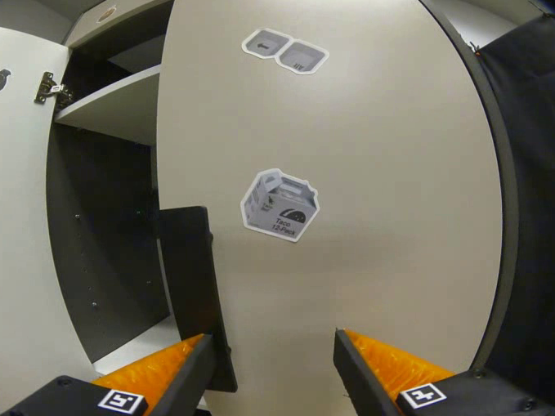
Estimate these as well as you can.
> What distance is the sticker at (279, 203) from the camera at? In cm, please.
Depth: 15.6 cm.
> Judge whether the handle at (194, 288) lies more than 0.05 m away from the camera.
yep
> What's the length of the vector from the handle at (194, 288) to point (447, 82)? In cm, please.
It's about 23.4 cm.
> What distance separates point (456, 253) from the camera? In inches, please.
It's 5.7 in away.
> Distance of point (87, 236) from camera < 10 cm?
nope
